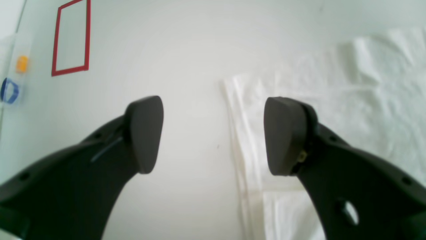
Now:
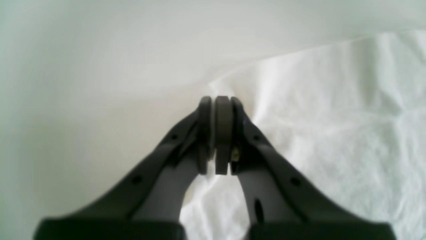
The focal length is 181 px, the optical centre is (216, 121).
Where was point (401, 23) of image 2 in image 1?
[382, 32]
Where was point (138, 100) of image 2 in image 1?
[220, 86]
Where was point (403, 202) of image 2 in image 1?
[389, 144]
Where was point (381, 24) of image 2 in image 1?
[367, 35]
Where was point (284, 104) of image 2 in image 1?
[301, 84]
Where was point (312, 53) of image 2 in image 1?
[318, 56]
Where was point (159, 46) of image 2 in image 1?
[231, 59]
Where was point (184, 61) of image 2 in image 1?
[244, 65]
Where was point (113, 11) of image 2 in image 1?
[209, 45]
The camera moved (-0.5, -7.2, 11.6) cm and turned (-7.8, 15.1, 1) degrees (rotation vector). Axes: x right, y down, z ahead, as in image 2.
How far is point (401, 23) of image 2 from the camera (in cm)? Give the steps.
In image 1: (382, 32)
Lens distortion: too large to triangulate
Estimated depth ~ 15.0 cm
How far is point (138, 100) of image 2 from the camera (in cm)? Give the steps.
In image 1: (220, 86)
Lens distortion: small
Without the rotation = (220, 86) rotated by (7.8, -15.1, -1) degrees = (170, 58)
Parallax in y = 58 - 100 = -42 px
Pixels from centre = 58 - 121 = -63 px
Depth = (focal length * move down - pixels from centre * move ahead) / parallax = (181 * (-7.2) - (-63) * 11.6) / (-42) = (-1303.2 - (-730.8)) / (-42) = -572.4 / (-42) = 13.6 cm
